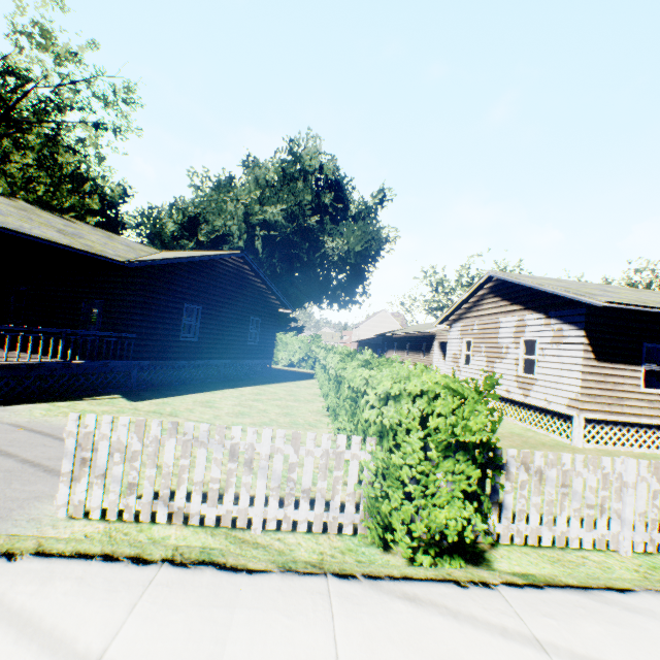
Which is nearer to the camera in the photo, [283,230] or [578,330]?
[578,330]

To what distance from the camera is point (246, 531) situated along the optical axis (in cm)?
415

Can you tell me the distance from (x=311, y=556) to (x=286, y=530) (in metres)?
0.58

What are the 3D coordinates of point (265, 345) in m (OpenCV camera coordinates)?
(-4.04, 1.00, 20.69)

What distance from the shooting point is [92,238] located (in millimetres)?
12234

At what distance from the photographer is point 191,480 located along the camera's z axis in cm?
542

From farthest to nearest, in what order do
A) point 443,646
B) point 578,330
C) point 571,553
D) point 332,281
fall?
1. point 332,281
2. point 578,330
3. point 571,553
4. point 443,646

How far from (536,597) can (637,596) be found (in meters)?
1.22

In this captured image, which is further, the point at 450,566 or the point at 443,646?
the point at 450,566

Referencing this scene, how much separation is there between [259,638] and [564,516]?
4158 mm

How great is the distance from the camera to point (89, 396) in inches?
416

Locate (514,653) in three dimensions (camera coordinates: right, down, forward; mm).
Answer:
(1502, 2639, 2693)

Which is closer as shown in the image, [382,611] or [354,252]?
[382,611]

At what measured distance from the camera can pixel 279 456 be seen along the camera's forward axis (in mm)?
4184

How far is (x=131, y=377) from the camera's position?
40.1ft

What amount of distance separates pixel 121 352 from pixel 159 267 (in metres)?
3.53

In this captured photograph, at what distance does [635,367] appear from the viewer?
10805 mm

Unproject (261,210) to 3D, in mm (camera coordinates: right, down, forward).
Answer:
(-7553, -13118, 36344)

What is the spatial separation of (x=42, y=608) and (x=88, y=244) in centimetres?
1104

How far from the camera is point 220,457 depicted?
4125 millimetres

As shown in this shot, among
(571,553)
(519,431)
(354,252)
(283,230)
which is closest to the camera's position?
(571,553)

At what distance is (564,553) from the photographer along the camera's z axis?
4402 mm

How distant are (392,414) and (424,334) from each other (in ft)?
97.2
